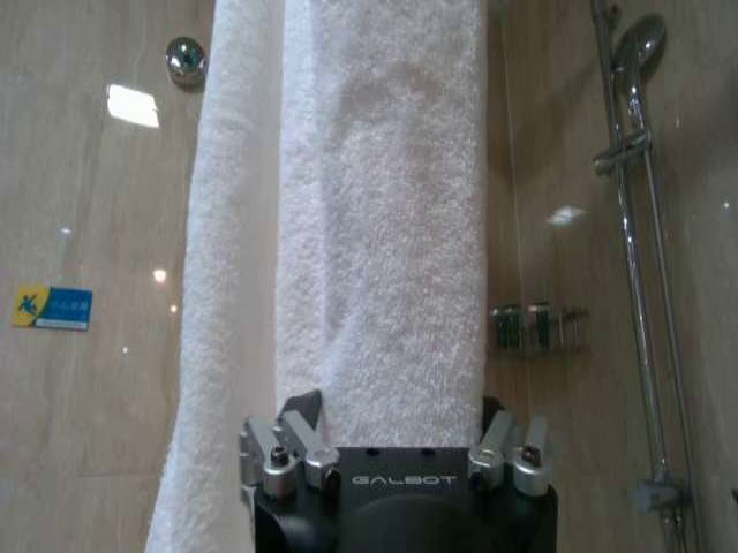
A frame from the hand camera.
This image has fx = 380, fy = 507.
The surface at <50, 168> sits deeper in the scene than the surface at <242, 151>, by 19.3 inches.
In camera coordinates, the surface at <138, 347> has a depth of 30.3 inches.
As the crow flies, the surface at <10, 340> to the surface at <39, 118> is 13.9 inches.
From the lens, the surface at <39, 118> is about 31.0 inches away.
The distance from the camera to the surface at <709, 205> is 28.1 inches.
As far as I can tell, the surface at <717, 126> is 28.0 inches from the camera.
